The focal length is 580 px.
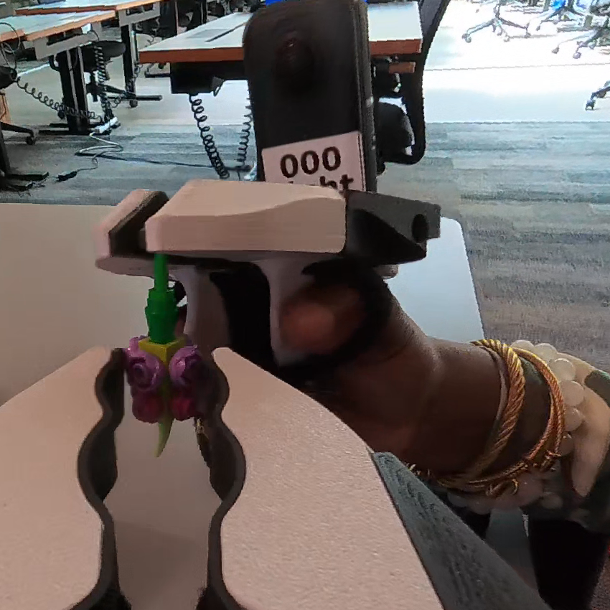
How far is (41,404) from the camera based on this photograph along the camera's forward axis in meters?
0.10

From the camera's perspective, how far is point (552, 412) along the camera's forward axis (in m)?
0.25

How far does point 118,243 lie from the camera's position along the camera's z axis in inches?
4.62

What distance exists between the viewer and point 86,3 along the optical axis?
4.30 m

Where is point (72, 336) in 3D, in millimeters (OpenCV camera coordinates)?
(-192, 25, 448)

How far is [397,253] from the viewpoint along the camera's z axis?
0.601ft

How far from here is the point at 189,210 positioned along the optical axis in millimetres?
117

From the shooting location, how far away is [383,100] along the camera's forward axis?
7.242 ft

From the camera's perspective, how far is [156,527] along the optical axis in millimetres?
281

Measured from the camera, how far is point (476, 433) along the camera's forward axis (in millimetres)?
241
